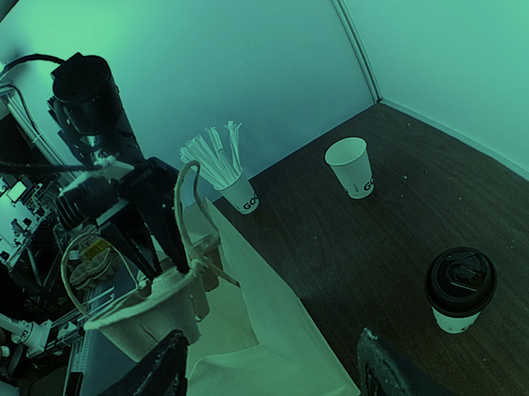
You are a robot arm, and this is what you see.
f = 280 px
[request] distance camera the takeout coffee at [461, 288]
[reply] The takeout coffee at [461, 288] sits about 24.2 centimetres away.
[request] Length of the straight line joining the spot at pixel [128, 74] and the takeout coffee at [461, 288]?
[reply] Estimated: 87.3 centimetres.
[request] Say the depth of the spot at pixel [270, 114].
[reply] Roughly 85.3 centimetres.
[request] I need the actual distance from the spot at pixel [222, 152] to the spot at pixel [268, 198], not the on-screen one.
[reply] approx 17.2 centimetres
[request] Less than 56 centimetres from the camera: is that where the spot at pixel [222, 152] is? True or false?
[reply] false
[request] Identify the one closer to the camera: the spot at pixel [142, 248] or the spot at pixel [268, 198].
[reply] The spot at pixel [142, 248] is closest.
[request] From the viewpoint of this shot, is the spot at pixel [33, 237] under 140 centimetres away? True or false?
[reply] false
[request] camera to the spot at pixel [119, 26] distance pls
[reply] Its depth is about 60.3 centimetres.
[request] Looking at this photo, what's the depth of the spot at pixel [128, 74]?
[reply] About 68.1 centimetres from the camera.
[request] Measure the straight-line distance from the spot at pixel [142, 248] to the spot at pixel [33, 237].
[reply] That's roughly 399.6 centimetres.
